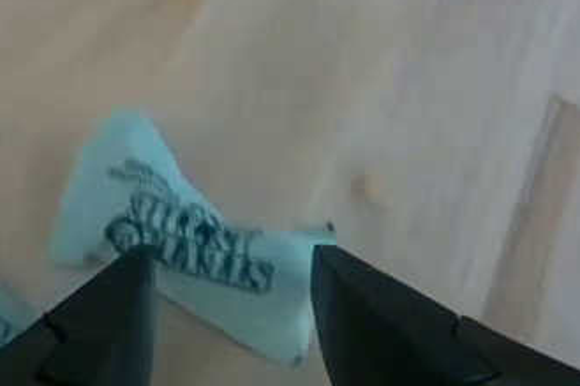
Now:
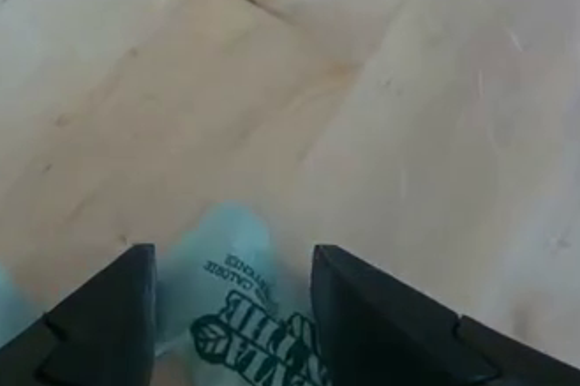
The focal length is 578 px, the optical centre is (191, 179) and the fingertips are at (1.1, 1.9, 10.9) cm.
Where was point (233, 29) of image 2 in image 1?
out of view
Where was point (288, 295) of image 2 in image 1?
[184, 187]
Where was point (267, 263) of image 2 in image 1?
[162, 163]
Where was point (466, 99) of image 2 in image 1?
[307, 3]
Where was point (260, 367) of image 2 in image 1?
[173, 251]
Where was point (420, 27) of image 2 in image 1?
out of view
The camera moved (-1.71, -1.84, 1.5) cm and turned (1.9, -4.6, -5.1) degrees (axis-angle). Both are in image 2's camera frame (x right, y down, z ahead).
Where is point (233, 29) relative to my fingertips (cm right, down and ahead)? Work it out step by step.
Match in image 1: out of view, so can't triangulate
Depth by eye ≈ 13.2 cm
Right of the camera = (x - centre x) × depth / focal length = (233 - 191) × 13.2 / 578 = 1.0 cm
Down from the camera = (y - centre y) × depth / focal length = (29 - 179) × 13.2 / 578 = -3.4 cm
Offset = (right, down, depth) - fingertips = (1.0, -3.4, 13.2) - (1.1, 1.9, 10.9) = (-0.1, -5.3, 2.3) cm
Would the fingertips close on that exact spot? no
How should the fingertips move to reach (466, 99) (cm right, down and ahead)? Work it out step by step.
Match in image 1: (307, 3)
Lens distortion: small
With the camera's turn undone = (307, 3) rotated by (-1.9, 4.6, 5.1) degrees = (369, 33)
Shift in x = 369 - 466 = -97 px
Pixels from centre = 369 - 191 = 178 px
Depth = (focal length × move right - pixels from centre × move ahead) / shift = (578 × (-1.71) - 178 × 1.5) / (-97) = (-988.38 - 267) / (-97) = -1255.38 / (-97) = 12.9 cm
Right of the camera = (x - centre x) × depth / focal length = (466 - 191) × 12.9 / 578 = 6.1 cm
Down from the camera = (y - centre y) × depth / focal length = (99 - 179) × 12.9 / 578 = -1.8 cm
Offset = (right, down, depth) - fingertips = (6.1, -1.8, 12.9) - (1.1, 1.9, 10.9) = (5.0, -3.7, 2.0) cm
Would the fingertips close on that exact spot? no
